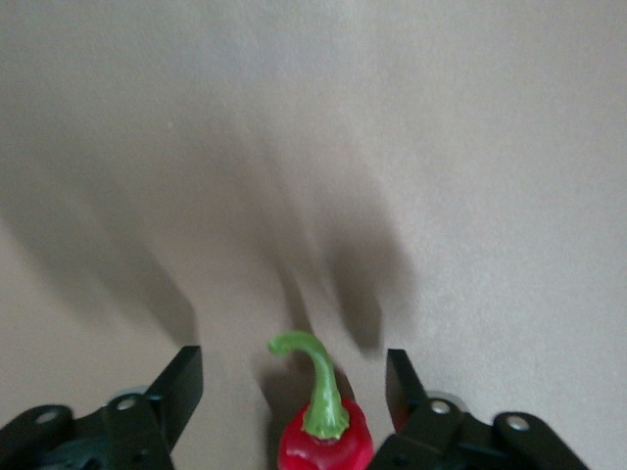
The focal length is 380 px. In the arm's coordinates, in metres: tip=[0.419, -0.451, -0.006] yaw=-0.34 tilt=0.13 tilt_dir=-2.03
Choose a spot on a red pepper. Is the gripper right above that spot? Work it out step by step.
Red pepper: pixel (327, 436)
Where the gripper would land: (292, 382)
Gap right in the image ≈ 0.015 m
Gap up in the image ≈ -0.003 m
Image right, in the arm's axes = (cos(yaw), sin(yaw)) = (cos(-0.34), sin(-0.34)) = (0.943, -0.333)
Image up, in the arm's axes = (-sin(yaw), cos(yaw)) = (0.333, 0.943)
Move = gap right · image right + gap up · image up = 0.015 · (0.943, -0.333) + (-0.003) · (0.333, 0.943) = (0.013, -0.008) m
New position = tip + move = (0.419, -0.451) + (0.013, -0.008) = (0.432, -0.459) m
Distance to move = √(0.013² + (-0.008)²) = 0.015 m
Lined up (within 0.02 m)? 0.015 < 0.02, so yes
